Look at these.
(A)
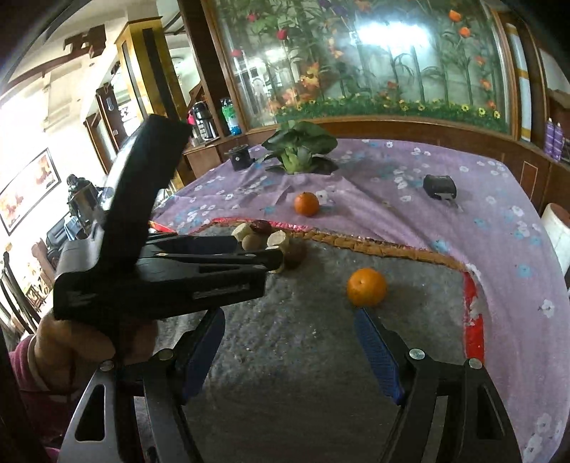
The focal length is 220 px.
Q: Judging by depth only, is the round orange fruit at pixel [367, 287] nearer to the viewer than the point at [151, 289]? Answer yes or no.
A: no
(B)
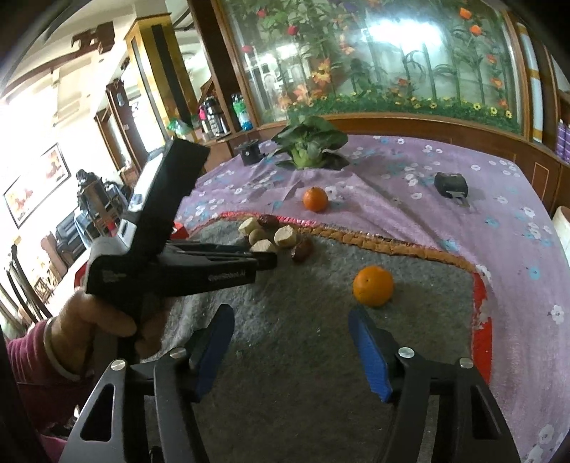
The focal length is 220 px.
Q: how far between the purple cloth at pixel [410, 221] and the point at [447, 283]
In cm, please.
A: 9.5
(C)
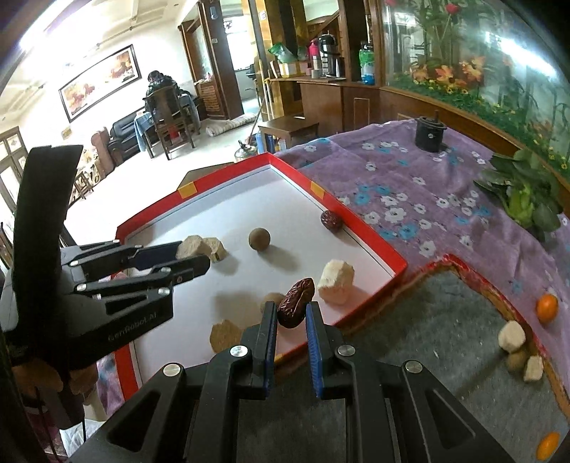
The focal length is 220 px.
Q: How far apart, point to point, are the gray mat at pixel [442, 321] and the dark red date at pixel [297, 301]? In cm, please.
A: 13.1
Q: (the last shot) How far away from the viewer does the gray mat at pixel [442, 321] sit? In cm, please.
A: 14.6
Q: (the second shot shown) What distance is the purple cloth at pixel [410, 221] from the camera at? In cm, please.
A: 22.6
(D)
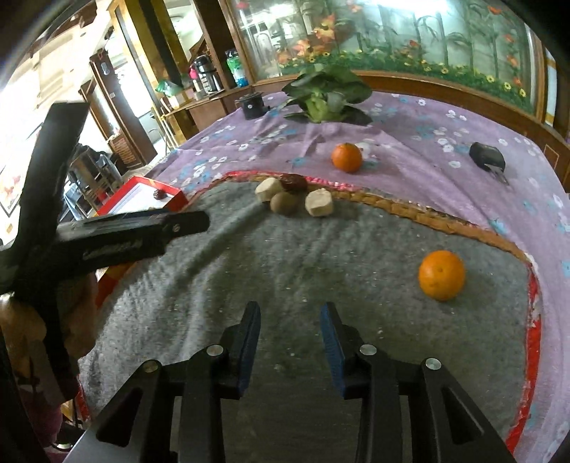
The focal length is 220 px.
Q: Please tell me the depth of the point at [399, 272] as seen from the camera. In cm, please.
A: 14.7
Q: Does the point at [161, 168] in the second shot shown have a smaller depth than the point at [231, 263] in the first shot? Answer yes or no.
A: yes
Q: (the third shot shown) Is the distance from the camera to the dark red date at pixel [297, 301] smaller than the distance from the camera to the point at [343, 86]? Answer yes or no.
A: yes
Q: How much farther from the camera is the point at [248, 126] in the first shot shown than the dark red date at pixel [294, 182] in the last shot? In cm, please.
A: 120.6
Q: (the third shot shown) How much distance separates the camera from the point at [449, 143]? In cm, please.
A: 35.4
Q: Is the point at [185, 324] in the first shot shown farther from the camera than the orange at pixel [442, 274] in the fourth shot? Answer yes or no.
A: yes
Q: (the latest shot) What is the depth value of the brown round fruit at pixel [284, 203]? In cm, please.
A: 19.7
